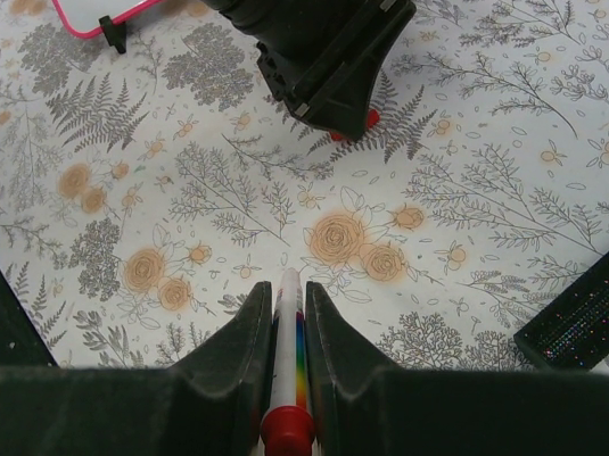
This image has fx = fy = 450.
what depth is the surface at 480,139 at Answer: 34.0 cm.
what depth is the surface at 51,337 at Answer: 38.5 cm.
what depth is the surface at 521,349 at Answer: 26.3 cm.
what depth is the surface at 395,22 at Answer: 27.1 cm.
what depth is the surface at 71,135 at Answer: 48.1 cm.
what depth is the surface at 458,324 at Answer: 29.3 cm.
